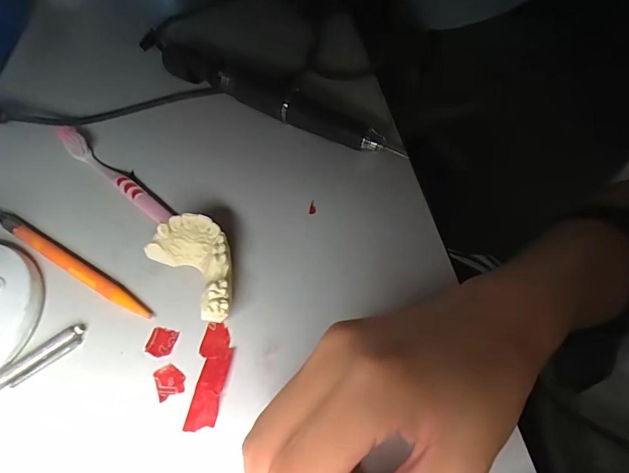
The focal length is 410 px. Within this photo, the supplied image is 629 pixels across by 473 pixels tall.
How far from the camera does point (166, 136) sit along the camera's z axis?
315 millimetres

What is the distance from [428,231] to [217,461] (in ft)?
0.578

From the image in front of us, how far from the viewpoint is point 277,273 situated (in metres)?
0.255

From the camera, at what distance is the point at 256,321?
0.237 metres

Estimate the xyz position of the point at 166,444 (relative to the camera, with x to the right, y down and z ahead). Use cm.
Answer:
(-7.4, 10.4, 20.7)

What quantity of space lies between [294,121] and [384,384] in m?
0.218

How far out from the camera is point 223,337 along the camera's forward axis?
0.234 metres

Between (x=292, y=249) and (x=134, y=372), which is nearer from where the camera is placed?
(x=134, y=372)

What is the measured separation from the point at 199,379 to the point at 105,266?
0.324 feet

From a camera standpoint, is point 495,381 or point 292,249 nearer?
point 495,381

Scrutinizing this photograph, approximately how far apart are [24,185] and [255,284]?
0.605ft

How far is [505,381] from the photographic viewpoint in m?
0.162

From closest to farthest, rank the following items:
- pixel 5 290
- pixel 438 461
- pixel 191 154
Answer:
1. pixel 438 461
2. pixel 5 290
3. pixel 191 154

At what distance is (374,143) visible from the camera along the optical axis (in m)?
0.288

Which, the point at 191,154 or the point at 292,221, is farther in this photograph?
the point at 191,154

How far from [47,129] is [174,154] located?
0.095 meters

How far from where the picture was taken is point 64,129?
0.306 m

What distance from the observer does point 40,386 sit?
0.729ft

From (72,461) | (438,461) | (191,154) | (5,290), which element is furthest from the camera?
(191,154)

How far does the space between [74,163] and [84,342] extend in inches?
5.42

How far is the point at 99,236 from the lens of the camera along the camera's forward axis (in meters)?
0.270

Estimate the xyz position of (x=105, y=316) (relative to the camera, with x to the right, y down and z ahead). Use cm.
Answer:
(-12.2, 4.6, 24.1)

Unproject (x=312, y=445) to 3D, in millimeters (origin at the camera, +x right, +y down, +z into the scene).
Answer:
(-1, 68, 136)
